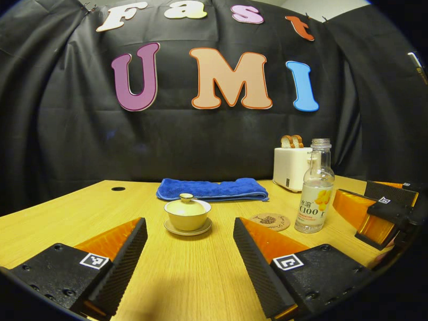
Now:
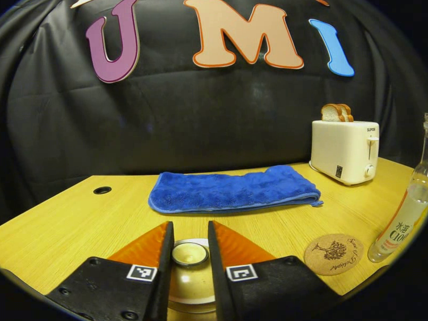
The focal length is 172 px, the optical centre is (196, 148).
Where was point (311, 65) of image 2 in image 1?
[279, 104]
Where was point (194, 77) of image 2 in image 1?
[191, 114]
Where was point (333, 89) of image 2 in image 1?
[295, 122]
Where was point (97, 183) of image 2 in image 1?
[112, 184]
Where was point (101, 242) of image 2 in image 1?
[128, 213]
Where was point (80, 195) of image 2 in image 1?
[100, 191]
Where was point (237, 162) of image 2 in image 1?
[217, 176]
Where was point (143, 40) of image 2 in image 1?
[159, 82]
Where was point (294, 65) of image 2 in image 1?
[264, 106]
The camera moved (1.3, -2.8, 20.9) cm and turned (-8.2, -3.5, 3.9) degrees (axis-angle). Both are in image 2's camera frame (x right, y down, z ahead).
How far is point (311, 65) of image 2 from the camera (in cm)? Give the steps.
Same point in image 1: (279, 104)
Lens distortion: too large to triangulate
Estimated depth: about 38.8 cm
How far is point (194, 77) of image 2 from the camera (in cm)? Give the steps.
Same point in image 1: (191, 114)
Lens distortion: too large to triangulate
Estimated depth: about 42.7 cm
